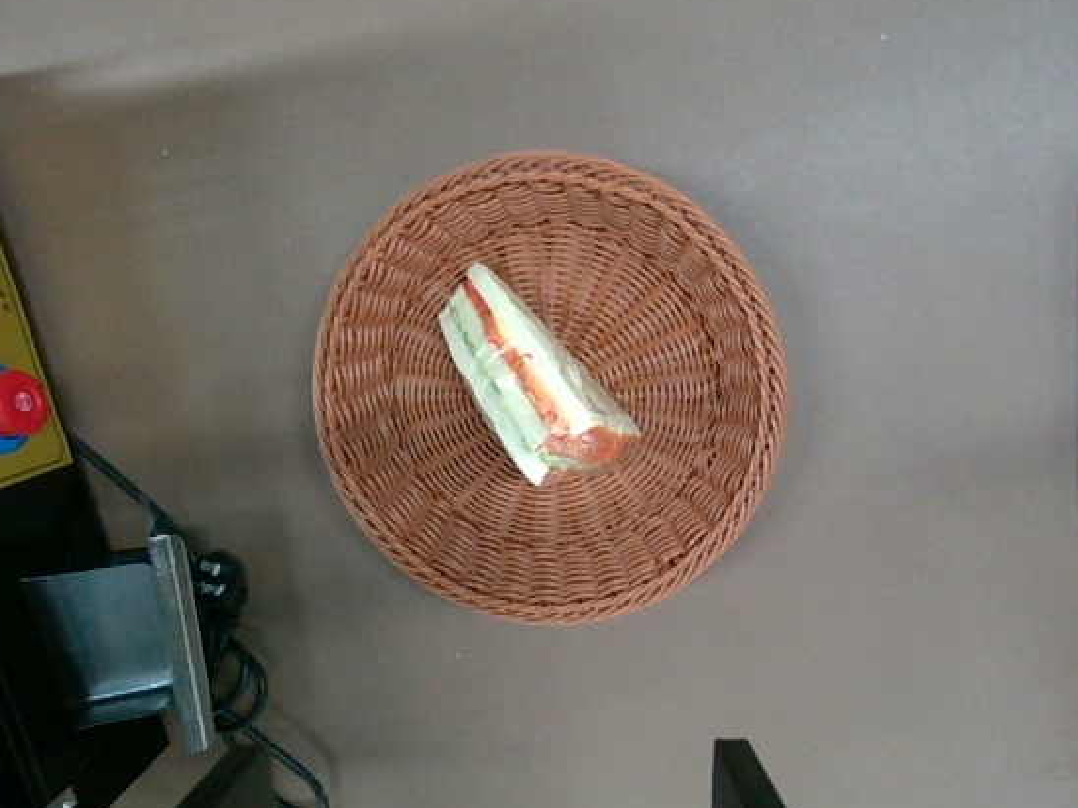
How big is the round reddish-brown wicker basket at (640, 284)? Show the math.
Actual size ≈ 29.3 cm
Opposite edges: (381, 220), (717, 557)
Apparent size = √((717 - 381)² + (557 - 220)²) = 476 px
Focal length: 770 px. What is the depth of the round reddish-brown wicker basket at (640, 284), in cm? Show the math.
Depth = focal length · actual size / apparent size = 770 · 29.3 / 476 = 47.4 cm
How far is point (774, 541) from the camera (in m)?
0.542
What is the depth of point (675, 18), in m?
0.468
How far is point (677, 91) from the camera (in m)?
0.477
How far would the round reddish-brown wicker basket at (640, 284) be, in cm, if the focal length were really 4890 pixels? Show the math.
Depth = focal length · actual size / apparent size = 4890 · 29.3 / 476 = 301.0 cm
